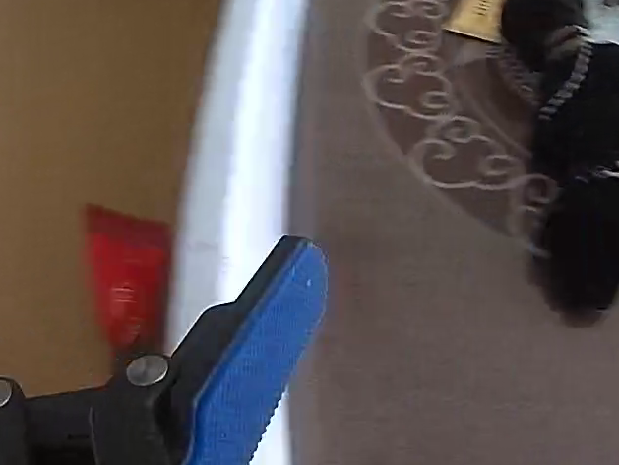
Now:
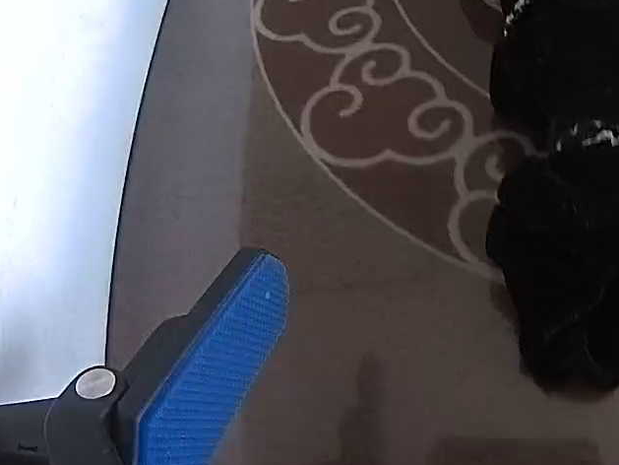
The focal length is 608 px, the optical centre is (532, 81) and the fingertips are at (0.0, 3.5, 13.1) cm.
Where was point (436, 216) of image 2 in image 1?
[500, 218]
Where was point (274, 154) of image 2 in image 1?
[397, 178]
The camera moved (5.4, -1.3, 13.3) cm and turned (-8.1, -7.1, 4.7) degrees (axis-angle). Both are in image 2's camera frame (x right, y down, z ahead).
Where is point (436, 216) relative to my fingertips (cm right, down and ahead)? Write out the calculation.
Same point in image 1: (500, 218)
Lens distortion: small
With the camera's turn undone = (500, 218) rotated by (8.1, 7.1, -4.7) degrees = (583, 129)
Parallax in x = 583 - 436 = 147 px
Pixels from centre = 583 - 532 = 51 px
Depth = (focal length * move right - pixels from centre * move ahead) / parallax = (608 * 5.4 - 51 * 13.3) / 147 = (3283.2 - 678.3) / 147 = 2604.9 / 147 = 17.7 cm
Right of the camera = (x - centre x) * depth / focal length = (436 - 532) * 17.7 / 608 = -2.8 cm
Down from the camera = (y - centre y) * depth / focal length = (216 - 81) * 17.7 / 608 = 3.9 cm
From the fingertips = (right, down, depth) - fingertips = (-2.8, 3.9, 17.7) - (0.0, 3.5, 13.1) = (-2.8, 0.4, 4.6) cm
Would the fingertips close on that exact spot? no
